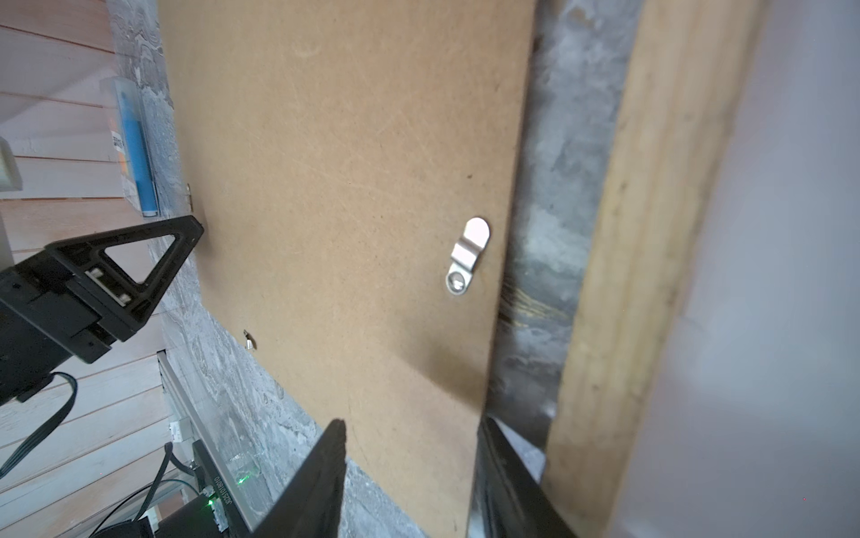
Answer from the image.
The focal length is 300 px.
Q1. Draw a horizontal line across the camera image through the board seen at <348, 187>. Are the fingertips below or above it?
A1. The fingertips appear below the board seen at <348, 187> in the camera image.

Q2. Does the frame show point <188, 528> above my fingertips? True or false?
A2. False.

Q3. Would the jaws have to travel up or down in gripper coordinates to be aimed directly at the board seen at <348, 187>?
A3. Shift up.

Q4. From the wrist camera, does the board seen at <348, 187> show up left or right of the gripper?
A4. Should be left.

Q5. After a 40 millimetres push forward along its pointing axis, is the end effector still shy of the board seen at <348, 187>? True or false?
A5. True

